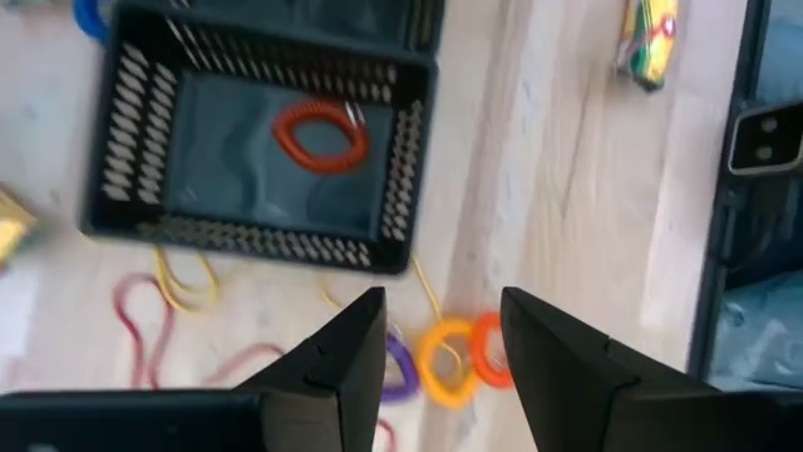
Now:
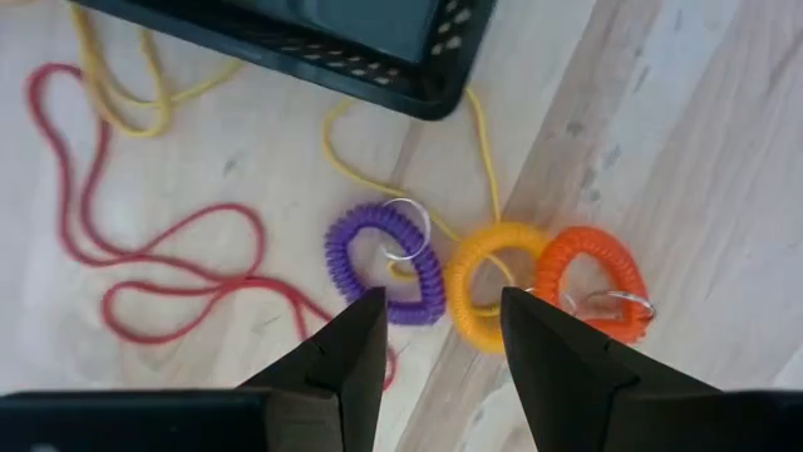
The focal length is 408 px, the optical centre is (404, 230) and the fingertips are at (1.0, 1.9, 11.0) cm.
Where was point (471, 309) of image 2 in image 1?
[437, 380]
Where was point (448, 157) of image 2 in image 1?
[404, 293]
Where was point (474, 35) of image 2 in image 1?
[410, 219]
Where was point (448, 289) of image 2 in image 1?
[420, 371]
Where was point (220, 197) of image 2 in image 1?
[256, 344]
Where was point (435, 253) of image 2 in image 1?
[408, 352]
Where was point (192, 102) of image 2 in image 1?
[233, 285]
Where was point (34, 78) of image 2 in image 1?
[118, 287]
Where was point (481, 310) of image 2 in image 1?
[443, 381]
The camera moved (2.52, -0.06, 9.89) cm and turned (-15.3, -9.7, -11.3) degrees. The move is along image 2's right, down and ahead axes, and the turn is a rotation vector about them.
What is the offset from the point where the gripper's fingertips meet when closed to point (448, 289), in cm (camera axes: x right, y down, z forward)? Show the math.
Match in image 1: (420, 371)
Lens distortion: small
With the camera's turn undone = (420, 371) rotated by (15.3, 9.7, 11.3) degrees = (471, 266)
Parallax in x = 471 - 448 = 23 px
Pixels from centre = 471 - 404 = 67 px
Depth = (focal length * move right - pixels from centre * move ahead) / parallax = (408 * 2.52 - 67 * 9.89) / 23 = (1028.16 - 662.63) / 23 = 365.53 / 23 = 15.9 cm
Right of the camera = (x - centre x) * depth / focal length = (448 - 404) * 15.9 / 408 = 1.7 cm
Down from the camera = (y - centre y) * depth / focal length = (289 - 230) * 15.9 / 408 = 2.3 cm
Offset = (right, down, depth) - fingertips = (1.7, 2.3, 15.9) - (1.0, 1.9, 11.0) = (0.7, 0.4, 4.9) cm
Between the fingers? no
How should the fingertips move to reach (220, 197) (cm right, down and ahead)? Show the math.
Match in image 1: (256, 344)
Lens distortion: small
With the camera's turn undone = (256, 344) rotated by (15.3, 9.7, 11.3) degrees = (326, 208)
Parallax in x = 326 - 220 = 106 px
Pixels from centre = 326 - 404 = -78 px
Depth = (focal length * move right - pixels from centre * move ahead) / parallax = (408 * 2.52 - (-78) * 9.89) / 106 = (1028.16 - (-771.42)) / 106 = 1799.58 / 106 = 17.0 cm
Right of the camera = (x - centre x) * depth / focal length = (220 - 404) * 17.0 / 408 = -7.7 cm
Down from the camera = (y - centre y) * depth / focal length = (197 - 230) * 17.0 / 408 = -1.4 cm
Offset = (right, down, depth) - fingertips = (-7.7, -1.4, 17.0) - (1.0, 1.9, 11.0) = (-8.7, -3.3, 6.0) cm
Between the fingers? no
